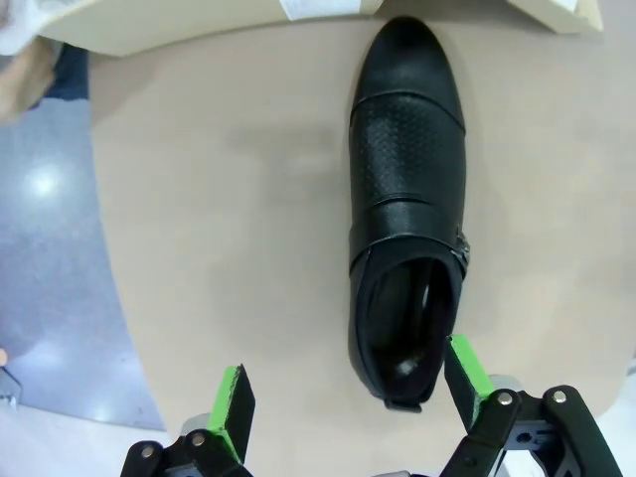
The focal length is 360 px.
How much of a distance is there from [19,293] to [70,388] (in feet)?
1.76

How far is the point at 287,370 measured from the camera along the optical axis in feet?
1.06

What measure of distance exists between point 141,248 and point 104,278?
117.5 cm

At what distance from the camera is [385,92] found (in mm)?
219

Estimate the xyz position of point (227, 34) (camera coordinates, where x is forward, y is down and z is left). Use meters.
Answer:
(0.234, -0.173, 0.076)

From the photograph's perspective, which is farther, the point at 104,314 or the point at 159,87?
the point at 104,314

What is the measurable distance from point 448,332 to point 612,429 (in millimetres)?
428

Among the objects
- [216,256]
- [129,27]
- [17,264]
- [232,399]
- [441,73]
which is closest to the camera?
[232,399]

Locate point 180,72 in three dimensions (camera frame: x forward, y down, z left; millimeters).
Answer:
(243, -147, 115)

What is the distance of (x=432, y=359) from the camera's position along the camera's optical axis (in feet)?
0.78

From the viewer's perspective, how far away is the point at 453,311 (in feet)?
0.74

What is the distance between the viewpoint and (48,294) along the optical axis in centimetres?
125.0

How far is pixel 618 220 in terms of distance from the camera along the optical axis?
0.911 feet

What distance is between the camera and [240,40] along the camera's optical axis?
236mm

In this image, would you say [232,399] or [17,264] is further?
[17,264]

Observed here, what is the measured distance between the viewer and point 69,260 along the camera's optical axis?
120.3 centimetres

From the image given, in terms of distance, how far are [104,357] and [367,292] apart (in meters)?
1.56

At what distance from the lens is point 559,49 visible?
231 millimetres

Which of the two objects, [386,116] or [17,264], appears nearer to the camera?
[386,116]

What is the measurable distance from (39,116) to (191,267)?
135.5 cm

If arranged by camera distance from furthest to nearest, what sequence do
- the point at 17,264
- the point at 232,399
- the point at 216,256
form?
1. the point at 17,264
2. the point at 216,256
3. the point at 232,399

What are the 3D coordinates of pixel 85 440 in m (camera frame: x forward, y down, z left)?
(1.502, 1.016, 1.331)

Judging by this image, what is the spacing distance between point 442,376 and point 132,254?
1.025 feet
